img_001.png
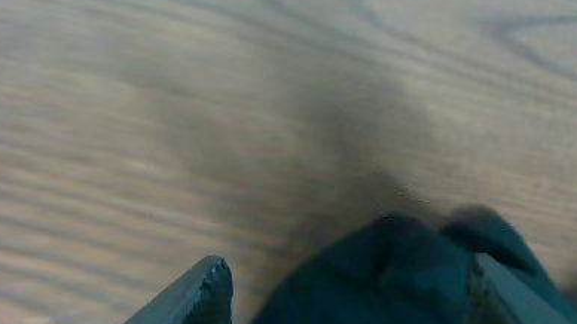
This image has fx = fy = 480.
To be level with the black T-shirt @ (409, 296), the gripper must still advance eleven centimetres.
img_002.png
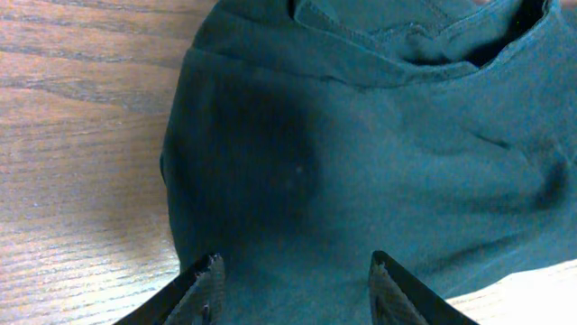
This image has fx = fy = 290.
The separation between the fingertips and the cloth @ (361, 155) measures nine centimetres.
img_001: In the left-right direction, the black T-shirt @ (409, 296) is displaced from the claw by four centimetres right.
